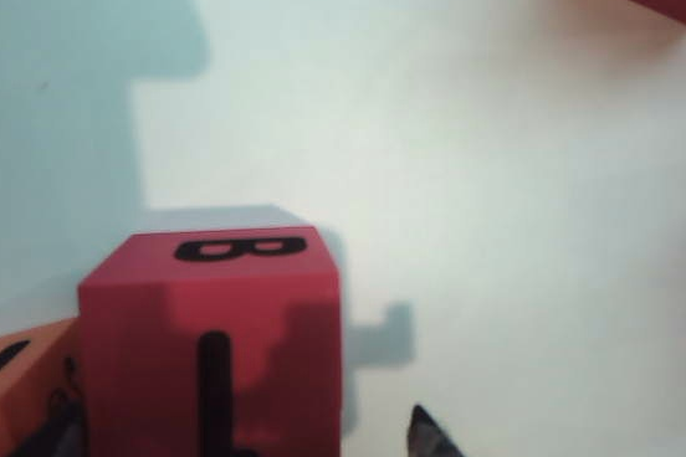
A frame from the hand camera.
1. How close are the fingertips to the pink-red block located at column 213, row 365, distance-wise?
1.8 cm
